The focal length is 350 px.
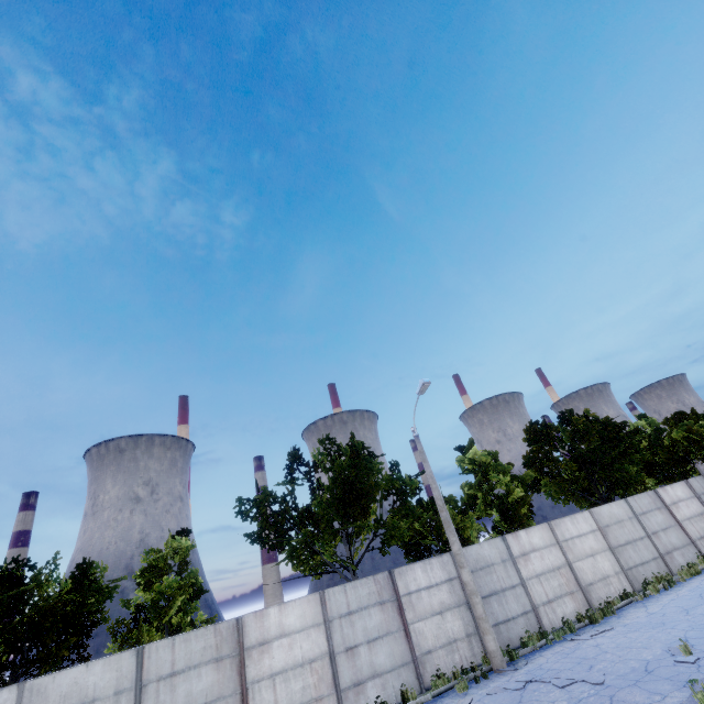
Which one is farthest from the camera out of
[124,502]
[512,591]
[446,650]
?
[124,502]

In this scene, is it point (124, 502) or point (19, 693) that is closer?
point (19, 693)

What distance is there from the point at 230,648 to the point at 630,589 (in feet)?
58.4

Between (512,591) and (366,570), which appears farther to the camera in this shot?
(366,570)

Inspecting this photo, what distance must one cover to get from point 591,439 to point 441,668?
698 inches

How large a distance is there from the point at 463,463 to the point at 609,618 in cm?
871

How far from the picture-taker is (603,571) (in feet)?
54.4

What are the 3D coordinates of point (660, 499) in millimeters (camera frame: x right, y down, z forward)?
(17764, 8518, 20266)

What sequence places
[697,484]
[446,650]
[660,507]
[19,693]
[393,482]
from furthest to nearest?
[697,484] → [660,507] → [393,482] → [446,650] → [19,693]

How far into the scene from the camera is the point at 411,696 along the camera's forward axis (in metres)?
11.4

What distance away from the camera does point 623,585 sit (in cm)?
1645

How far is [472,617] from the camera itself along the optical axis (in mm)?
13930

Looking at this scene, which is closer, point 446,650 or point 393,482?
point 446,650

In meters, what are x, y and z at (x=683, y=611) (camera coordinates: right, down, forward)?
(11.84, 9.25, 12.56)

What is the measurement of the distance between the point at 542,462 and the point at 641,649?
1352 centimetres

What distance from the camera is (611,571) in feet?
54.8

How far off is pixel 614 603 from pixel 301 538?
45.2 ft

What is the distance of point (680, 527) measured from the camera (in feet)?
63.7

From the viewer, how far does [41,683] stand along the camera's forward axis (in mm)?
9867

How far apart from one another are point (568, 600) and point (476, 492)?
19.0ft

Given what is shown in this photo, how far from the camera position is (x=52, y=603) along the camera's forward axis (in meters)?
13.5

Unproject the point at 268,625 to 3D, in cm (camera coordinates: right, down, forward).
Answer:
(-285, 938, 1208)

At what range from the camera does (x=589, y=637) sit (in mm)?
12750
